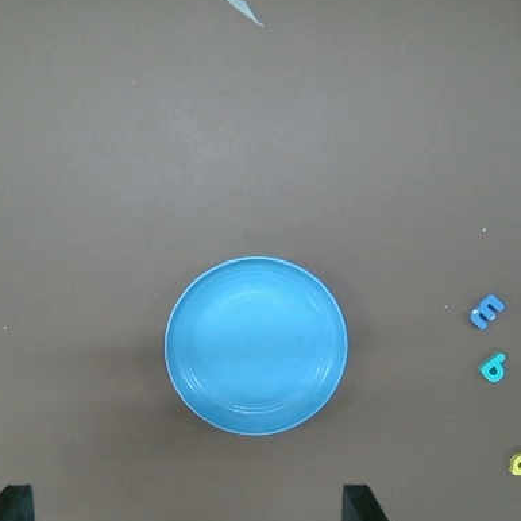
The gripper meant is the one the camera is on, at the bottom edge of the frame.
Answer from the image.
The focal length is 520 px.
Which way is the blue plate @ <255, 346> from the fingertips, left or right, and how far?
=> 4.6 cm right
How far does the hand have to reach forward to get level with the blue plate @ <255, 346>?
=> 41.7 cm
